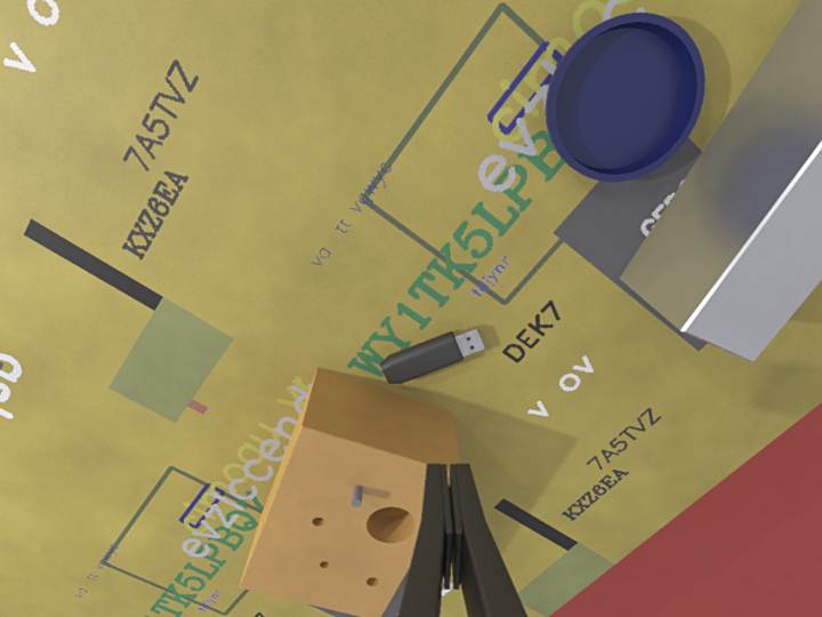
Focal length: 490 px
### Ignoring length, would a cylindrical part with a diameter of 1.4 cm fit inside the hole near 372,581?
no

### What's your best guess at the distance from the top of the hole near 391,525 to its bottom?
1.6 cm

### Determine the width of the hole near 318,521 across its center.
0.6 cm

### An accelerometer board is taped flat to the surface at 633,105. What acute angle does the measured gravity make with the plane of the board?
90°

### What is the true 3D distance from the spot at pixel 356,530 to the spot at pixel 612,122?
21.8 cm

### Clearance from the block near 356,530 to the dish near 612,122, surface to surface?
13.7 cm

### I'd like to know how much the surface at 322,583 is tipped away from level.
0°

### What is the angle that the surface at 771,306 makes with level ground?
0°

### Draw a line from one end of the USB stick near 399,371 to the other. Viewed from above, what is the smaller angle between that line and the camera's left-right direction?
23°

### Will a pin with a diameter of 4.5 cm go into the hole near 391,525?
no

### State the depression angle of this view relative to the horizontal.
66°

